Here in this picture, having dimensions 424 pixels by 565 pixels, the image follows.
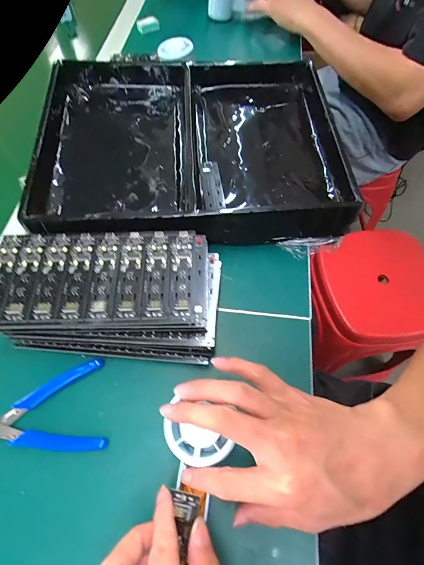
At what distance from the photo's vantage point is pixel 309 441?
0.668 feet

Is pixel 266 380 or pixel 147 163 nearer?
pixel 266 380

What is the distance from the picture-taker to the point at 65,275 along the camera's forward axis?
11.65 inches

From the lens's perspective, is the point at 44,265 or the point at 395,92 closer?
the point at 44,265

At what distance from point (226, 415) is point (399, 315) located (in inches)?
25.22

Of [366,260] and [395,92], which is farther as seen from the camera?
[366,260]

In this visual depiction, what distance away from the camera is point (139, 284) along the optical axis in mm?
290

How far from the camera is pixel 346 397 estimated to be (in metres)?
0.453

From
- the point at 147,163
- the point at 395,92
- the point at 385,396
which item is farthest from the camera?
the point at 395,92

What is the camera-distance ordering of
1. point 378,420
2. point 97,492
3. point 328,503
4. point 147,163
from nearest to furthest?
point 328,503 → point 378,420 → point 97,492 → point 147,163

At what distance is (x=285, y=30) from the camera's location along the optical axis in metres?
0.625

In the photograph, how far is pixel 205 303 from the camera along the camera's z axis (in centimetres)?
29.3

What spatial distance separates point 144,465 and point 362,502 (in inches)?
7.06

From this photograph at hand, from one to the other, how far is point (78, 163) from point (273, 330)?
354 millimetres

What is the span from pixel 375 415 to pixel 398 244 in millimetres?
577

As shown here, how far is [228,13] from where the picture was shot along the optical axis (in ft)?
2.143

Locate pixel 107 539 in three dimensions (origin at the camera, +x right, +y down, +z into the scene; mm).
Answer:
(-88, 215, 256)

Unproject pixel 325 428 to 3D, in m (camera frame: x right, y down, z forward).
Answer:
(0.079, 0.102, 0.215)

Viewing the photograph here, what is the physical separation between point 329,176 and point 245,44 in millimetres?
482

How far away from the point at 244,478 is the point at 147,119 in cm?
45.3

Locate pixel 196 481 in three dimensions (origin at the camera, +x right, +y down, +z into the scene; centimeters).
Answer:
(-1.1, 14.4, 22.2)

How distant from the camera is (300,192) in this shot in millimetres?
378

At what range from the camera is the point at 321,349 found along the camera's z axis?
0.702 m
